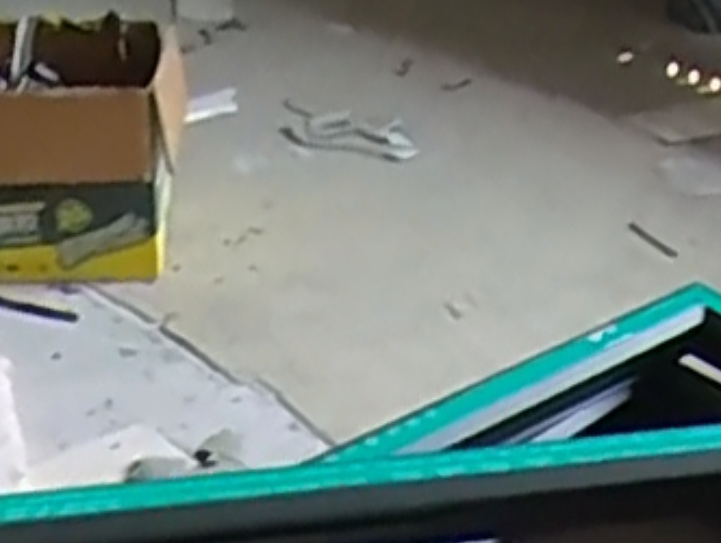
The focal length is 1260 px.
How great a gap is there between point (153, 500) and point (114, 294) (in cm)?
75.6

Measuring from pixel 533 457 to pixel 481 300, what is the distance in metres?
0.73

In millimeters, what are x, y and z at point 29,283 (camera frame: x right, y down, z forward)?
(-390, 14, 1487)

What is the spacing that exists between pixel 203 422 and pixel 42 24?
22.05 inches

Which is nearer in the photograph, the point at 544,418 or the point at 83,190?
the point at 544,418

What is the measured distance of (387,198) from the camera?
1.65 meters

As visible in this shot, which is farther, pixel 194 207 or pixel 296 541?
pixel 194 207

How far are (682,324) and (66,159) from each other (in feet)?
2.30

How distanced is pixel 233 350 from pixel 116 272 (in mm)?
207

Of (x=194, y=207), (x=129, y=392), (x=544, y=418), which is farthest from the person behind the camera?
(x=194, y=207)

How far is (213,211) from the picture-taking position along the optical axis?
1.67 meters

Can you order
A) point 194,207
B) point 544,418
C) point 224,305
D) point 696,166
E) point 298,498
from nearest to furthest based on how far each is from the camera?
point 298,498 → point 544,418 → point 224,305 → point 194,207 → point 696,166

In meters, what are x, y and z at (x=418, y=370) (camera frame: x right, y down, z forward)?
(0.064, 0.110, 1.395)

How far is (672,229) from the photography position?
1702 mm

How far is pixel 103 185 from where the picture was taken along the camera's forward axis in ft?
4.67

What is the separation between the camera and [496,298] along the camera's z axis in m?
1.52

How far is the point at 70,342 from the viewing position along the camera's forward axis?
1386 millimetres

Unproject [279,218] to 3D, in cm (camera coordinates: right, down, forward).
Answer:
(-10.8, -7.0, 166.4)

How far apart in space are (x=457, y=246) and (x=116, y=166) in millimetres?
428

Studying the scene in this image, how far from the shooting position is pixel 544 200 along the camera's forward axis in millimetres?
1640

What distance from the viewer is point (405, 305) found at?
147.1 cm

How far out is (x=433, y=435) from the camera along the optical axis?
95.4 centimetres

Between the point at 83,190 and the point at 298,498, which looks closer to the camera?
the point at 298,498
